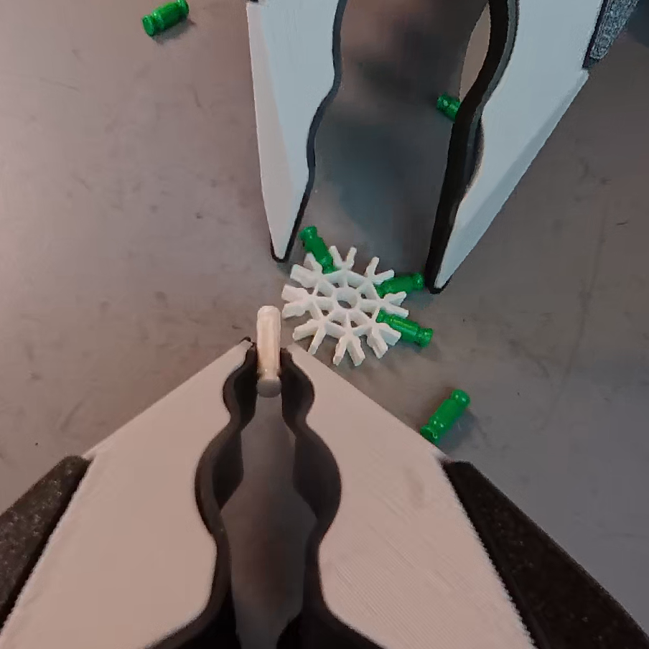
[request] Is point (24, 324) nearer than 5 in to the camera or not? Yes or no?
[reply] No
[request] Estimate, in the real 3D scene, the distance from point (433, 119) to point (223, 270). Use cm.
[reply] Roughly 10.3 cm
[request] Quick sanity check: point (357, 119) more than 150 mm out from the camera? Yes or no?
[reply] Yes
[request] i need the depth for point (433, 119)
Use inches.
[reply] Roughly 9.1 in
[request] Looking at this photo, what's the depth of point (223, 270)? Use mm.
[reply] Roughly 179 mm
